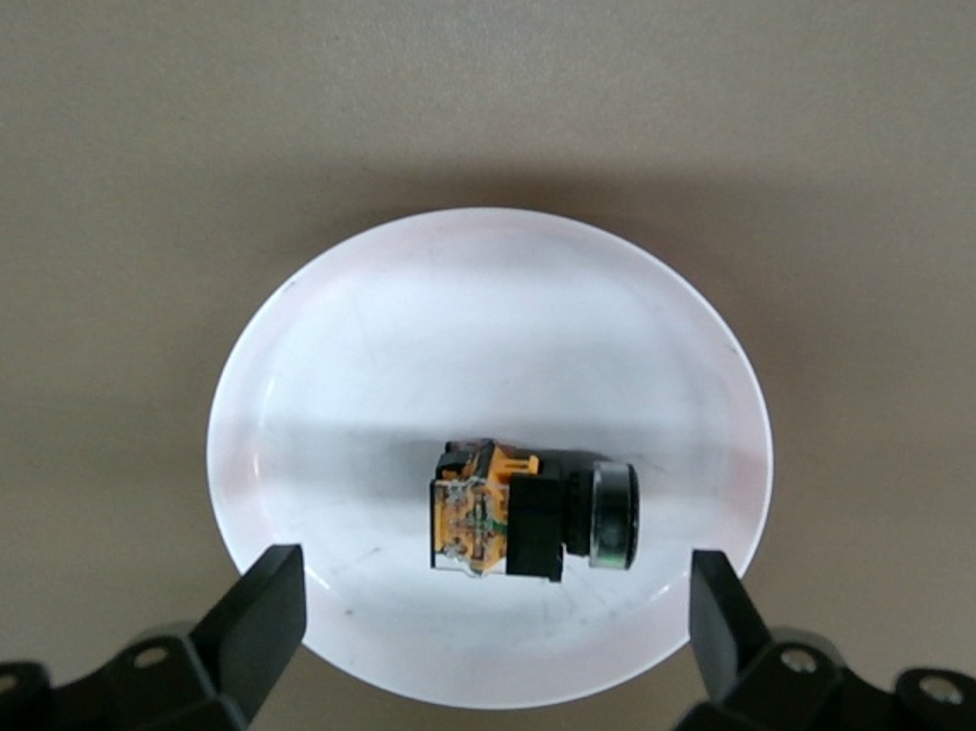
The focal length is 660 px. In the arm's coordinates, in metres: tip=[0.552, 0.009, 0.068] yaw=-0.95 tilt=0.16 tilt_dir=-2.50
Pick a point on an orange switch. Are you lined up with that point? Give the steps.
Orange switch: at (509, 509)
Where the gripper would land: (510, 468)
Gap right in the image ~ -0.001 m
Gap up in the image ~ -0.009 m
Image right, in the arm's axes = (cos(yaw), sin(yaw)) = (cos(-0.95), sin(-0.95)) = (0.582, -0.813)
Image up, in the arm's axes = (-sin(yaw), cos(yaw)) = (0.813, 0.582)
Move = gap right * image right + gap up * image up = -0.001 * (0.582, -0.813) + (-0.009) * (0.813, 0.582) = (-0.008, -0.004) m
Target = tip + move = (0.552, 0.009) + (-0.008, -0.004) = (0.544, 0.005) m
Length of the move = sqrt((-0.008)**2 + (-0.004)**2) = 0.009 m
Lined up (within 0.02 m)? 0.009 < 0.02, so yes
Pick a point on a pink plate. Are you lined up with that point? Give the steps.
Pink plate: at (492, 342)
Where the gripper would land: (510, 468)
Gap right in the image ~ -0.005 m
Gap up in the image ~ 0.037 m
Image right, in the arm's axes = (cos(yaw), sin(yaw)) = (cos(-0.95), sin(-0.95)) = (0.582, -0.813)
Image up, in the arm's axes = (-sin(yaw), cos(yaw)) = (0.813, 0.582)
Move = gap right * image right + gap up * image up = -0.005 * (0.582, -0.813) + 0.037 * (0.813, 0.582) = (0.027, 0.026) m
Target = tip + move = (0.552, 0.009) + (0.027, 0.026) = (0.579, 0.035) m
Length of the move = sqrt(0.027**2 + 0.026**2) = 0.037 m
Lined up (within 0.02 m)? 0.037 >= 0.02, so no
